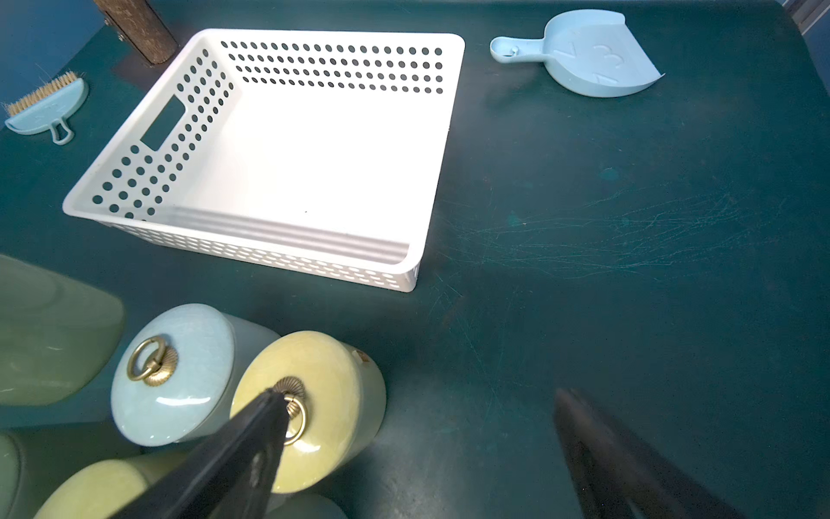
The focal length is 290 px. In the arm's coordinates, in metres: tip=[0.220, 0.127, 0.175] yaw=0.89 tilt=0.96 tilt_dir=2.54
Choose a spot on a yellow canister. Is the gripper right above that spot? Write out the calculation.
Yellow canister: at (341, 390)
Spot straight below the gripper: (437, 415)
Offset right in the picture ≈ -0.054 m
Offset up in the picture ≈ 0.011 m
Picture right, in the arm's axes = (cos(yaw), sin(yaw)) = (cos(0.89), sin(0.89)) = (0.629, 0.777)
Picture up, in the arm's axes = (-sin(yaw), cos(yaw)) = (-0.777, 0.629)
Move = offset right × picture right + offset up × picture up = -0.054 × (0.629, 0.777) + 0.011 × (-0.777, 0.629) = (-0.043, -0.035) m
New position = tip + move = (0.220, 0.127) + (-0.043, -0.035) = (0.177, 0.092) m
Length of the move = √((-0.043)² + (-0.035)²) = 0.055 m
Lined up (within 0.02 m)? 0.055 ≥ 0.02, so no
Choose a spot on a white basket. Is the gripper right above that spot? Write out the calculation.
White basket: at (289, 175)
Spot straight below the gripper: (437, 415)
Offset right in the picture ≈ -0.177 m
Offset up in the picture ≈ 0.245 m
Picture right, in the arm's axes = (cos(yaw), sin(yaw)) = (cos(0.89), sin(0.89)) = (0.629, 0.777)
Picture up, in the arm's axes = (-sin(yaw), cos(yaw)) = (-0.777, 0.629)
Move = offset right × picture right + offset up × picture up = -0.177 × (0.629, 0.777) + 0.245 × (-0.777, 0.629) = (-0.302, 0.017) m
New position = tip + move = (0.220, 0.127) + (-0.302, 0.017) = (-0.082, 0.144) m
Length of the move = √((-0.302)² + 0.017²) = 0.302 m
Lined up (within 0.02 m)? 0.302 ≥ 0.02, so no
